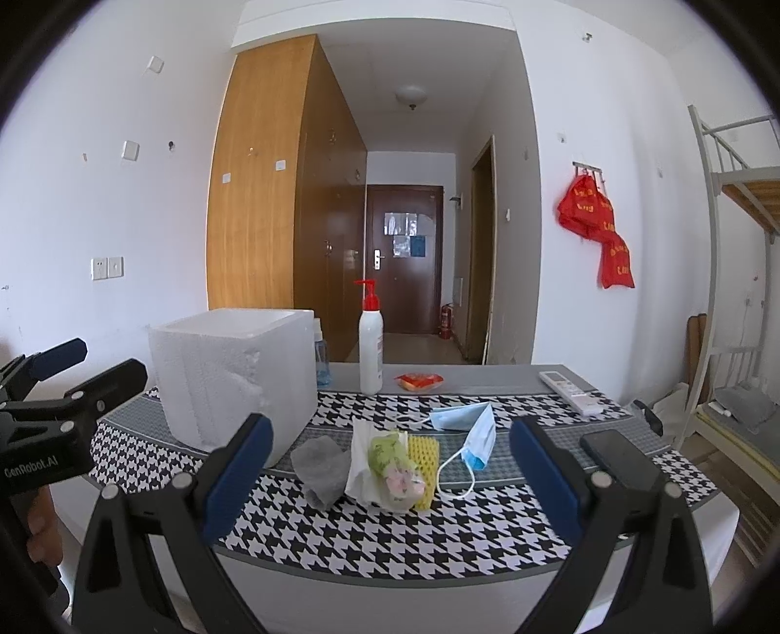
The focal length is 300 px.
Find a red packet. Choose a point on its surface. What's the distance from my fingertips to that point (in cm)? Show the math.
Where the fingertips would meet: pixel (393, 414), depth ~ 12.9 cm
Red packet: pixel (419, 381), depth ~ 53.6 cm
Ahead = object depth - fingertip depth = 53.6 - 12.9 = 40.7 cm
Right of the fingertips ~ 5.2 cm
Down from the fingertips ~ 5.3 cm
Straight-line distance = sqrt(ahead**2 + right**2 + down**2) = sqrt(40.7**2 + 5.2**2 + 5.3**2) = 41.4 cm
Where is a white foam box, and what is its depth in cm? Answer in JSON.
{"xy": [234, 381], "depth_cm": 27.8}
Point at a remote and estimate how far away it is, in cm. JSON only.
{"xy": [568, 386], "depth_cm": 49.8}
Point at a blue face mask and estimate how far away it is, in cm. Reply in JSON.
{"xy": [482, 430], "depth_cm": 35.1}
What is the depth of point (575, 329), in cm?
137.5
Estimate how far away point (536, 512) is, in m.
0.238
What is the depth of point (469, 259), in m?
2.958
